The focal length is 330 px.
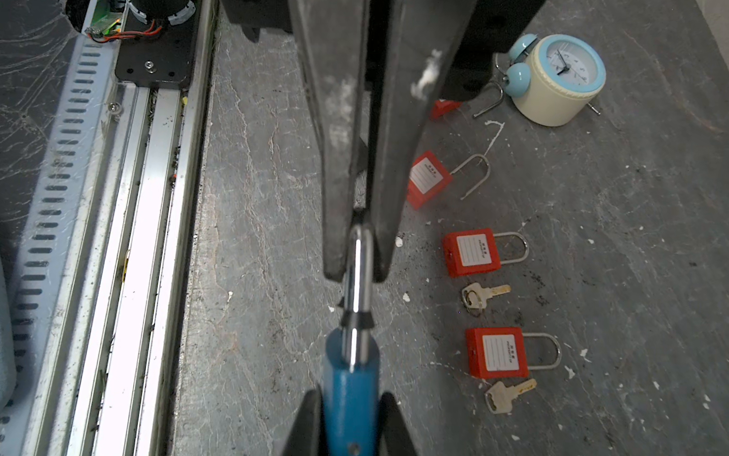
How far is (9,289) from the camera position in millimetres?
254

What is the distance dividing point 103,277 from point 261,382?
0.159m

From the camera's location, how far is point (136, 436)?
0.819 ft

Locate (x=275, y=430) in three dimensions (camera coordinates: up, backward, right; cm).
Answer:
(-15.2, -26.5, -7.2)

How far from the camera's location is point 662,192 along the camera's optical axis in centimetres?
40.5

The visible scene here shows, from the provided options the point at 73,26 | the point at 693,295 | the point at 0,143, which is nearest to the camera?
the point at 0,143

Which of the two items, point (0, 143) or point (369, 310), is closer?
point (369, 310)

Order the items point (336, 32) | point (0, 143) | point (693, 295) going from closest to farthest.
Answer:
point (336, 32) → point (0, 143) → point (693, 295)

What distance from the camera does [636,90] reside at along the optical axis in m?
0.448

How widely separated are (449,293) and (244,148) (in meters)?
0.245

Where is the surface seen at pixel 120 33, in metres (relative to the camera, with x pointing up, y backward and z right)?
(0.187, -0.320, -0.251)

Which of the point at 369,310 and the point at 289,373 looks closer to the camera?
the point at 369,310

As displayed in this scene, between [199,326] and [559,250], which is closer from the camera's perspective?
[199,326]

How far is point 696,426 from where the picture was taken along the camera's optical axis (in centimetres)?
33.2

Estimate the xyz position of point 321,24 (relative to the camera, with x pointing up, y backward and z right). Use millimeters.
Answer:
(45, -76, -10)

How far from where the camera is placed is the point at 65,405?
0.789ft

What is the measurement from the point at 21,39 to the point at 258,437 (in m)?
0.433

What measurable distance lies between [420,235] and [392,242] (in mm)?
252

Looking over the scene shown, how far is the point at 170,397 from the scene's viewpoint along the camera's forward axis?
0.854 ft

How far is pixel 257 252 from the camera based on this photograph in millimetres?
301

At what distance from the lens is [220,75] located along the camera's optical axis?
0.346 m

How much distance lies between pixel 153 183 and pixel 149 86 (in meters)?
0.103

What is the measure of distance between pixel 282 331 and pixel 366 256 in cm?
23.0
